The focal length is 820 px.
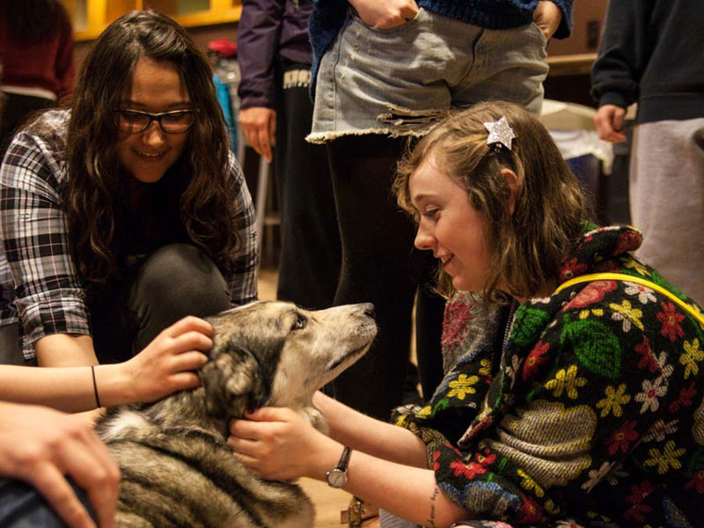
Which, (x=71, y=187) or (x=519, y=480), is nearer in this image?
(x=519, y=480)

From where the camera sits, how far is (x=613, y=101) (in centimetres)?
258

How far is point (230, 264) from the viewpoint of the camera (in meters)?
2.18

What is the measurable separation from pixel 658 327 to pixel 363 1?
93 centimetres

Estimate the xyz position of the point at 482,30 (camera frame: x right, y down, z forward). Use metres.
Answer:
(0.29, -0.51, 1.79)

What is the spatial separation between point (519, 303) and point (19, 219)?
1.14 m

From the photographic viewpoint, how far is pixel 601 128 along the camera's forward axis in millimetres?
2634

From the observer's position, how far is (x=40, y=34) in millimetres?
2824

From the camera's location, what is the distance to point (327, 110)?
1857 mm

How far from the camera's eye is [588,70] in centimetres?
424

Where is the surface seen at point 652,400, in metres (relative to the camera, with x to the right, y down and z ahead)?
(0.48, 0.22, 1.31)

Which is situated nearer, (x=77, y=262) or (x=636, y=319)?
(x=636, y=319)

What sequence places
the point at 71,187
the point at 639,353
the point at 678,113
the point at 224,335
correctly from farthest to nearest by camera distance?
the point at 678,113
the point at 71,187
the point at 224,335
the point at 639,353

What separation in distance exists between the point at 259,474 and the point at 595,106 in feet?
12.3

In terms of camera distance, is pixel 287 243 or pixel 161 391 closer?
pixel 161 391

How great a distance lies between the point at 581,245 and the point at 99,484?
3.03 feet

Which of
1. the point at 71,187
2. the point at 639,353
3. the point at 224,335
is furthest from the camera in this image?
the point at 71,187

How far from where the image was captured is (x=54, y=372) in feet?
5.04

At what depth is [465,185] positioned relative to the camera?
1472 mm

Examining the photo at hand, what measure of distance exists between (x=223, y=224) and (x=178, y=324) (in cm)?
65

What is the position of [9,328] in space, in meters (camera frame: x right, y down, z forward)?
(-0.81, 0.15, 1.94)

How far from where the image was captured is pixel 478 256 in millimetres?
1506

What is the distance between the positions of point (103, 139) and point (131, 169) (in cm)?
13
